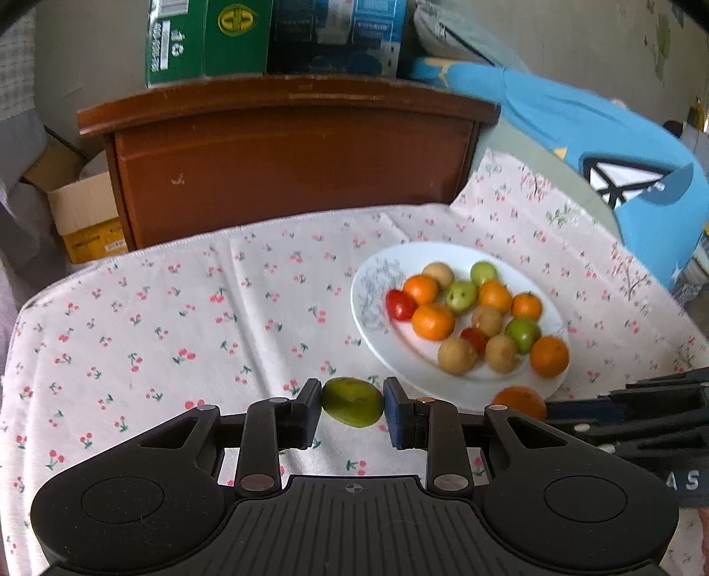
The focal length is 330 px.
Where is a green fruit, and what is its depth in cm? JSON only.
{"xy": [355, 402], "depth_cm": 14.0}
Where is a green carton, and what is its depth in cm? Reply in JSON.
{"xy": [188, 48], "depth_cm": 19.4}
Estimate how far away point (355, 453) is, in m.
0.186
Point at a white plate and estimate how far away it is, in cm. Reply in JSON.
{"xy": [407, 355], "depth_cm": 23.4}
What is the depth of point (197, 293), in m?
0.270
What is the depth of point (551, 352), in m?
0.215
